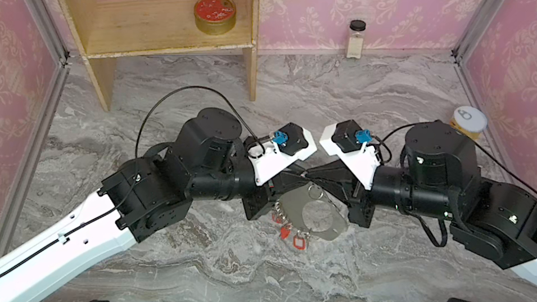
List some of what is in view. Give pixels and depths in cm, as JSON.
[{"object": "spice jar black lid", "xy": [356, 27], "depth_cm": 117.3}, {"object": "wooden two-tier shelf", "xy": [107, 29], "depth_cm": 99.0}, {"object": "red gold round tin", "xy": [214, 16], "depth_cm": 96.5}]
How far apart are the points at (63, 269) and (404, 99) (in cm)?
95.2
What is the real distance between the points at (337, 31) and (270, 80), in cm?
24.3
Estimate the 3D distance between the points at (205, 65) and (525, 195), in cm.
87.5
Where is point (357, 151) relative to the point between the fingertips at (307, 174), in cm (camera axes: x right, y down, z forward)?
4.4, -5.0, -11.1
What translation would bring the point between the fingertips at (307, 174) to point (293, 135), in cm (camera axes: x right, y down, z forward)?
-3.6, -7.0, -11.5
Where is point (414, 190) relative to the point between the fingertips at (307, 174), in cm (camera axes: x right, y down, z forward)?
11.5, -0.1, -11.1
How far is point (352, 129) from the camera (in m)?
0.521
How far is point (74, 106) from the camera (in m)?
1.113
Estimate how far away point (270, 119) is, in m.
1.080
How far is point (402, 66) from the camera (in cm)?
120.7
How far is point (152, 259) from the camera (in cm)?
85.7
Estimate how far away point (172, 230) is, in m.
0.894
